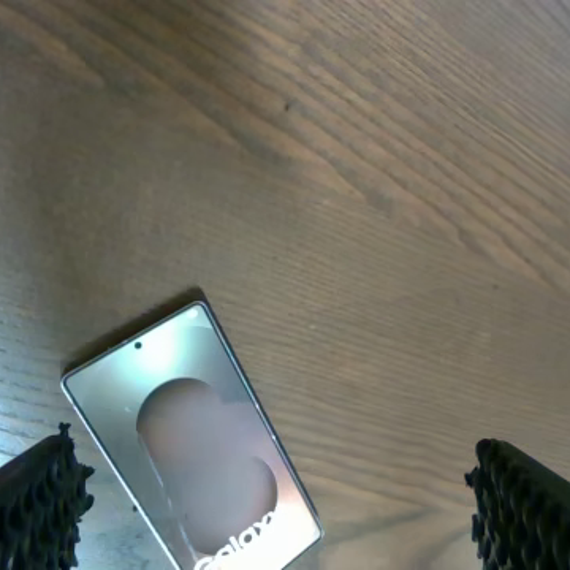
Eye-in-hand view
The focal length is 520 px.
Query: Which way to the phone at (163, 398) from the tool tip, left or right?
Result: I'm going with left.
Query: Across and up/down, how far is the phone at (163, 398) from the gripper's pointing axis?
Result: You'd move 6.6 cm left and 9.7 cm down.
